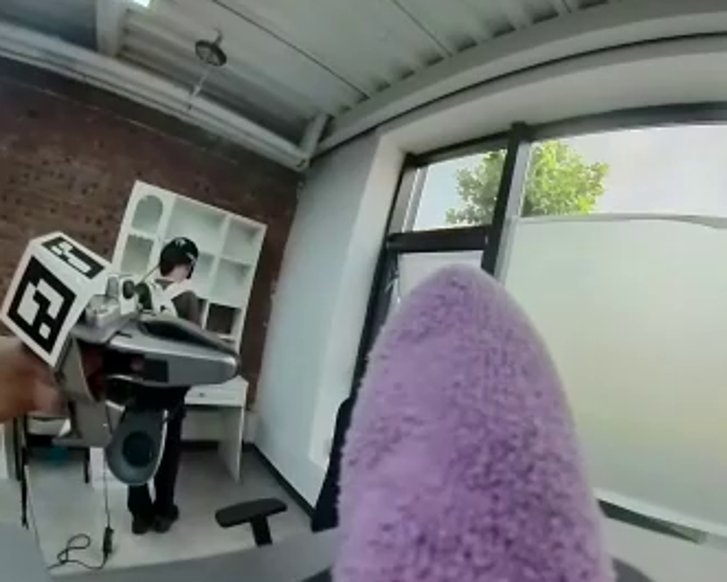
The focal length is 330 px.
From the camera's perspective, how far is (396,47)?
1855 millimetres

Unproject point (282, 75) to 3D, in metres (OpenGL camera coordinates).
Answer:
(-0.679, 1.593, -2.418)

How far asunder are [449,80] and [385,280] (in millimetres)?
1333

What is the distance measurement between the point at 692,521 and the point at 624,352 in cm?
75.4

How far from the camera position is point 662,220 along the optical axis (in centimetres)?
102.9

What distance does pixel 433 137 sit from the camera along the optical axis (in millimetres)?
2165

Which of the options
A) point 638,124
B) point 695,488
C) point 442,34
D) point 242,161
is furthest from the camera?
point 242,161

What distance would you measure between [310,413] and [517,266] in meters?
1.62

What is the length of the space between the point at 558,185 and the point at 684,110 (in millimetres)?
730

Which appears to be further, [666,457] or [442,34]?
[442,34]

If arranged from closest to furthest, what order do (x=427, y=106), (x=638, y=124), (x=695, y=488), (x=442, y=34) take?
(x=695, y=488) < (x=638, y=124) < (x=442, y=34) < (x=427, y=106)

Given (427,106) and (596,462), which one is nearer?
(596,462)

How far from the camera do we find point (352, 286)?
230.7 cm

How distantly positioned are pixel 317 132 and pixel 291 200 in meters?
0.68

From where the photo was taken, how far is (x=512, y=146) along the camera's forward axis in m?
1.69

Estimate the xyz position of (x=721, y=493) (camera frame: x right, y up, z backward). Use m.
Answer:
(1.224, -0.713, -0.581)

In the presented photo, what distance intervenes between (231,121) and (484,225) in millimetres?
2042

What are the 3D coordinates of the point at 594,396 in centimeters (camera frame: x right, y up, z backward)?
(94.4, -43.4, -110.4)

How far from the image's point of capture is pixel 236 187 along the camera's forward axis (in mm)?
2973

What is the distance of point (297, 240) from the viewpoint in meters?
3.03

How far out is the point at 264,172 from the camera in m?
3.10

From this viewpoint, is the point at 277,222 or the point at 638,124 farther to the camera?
the point at 277,222

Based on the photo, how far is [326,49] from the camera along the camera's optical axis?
2.03 metres
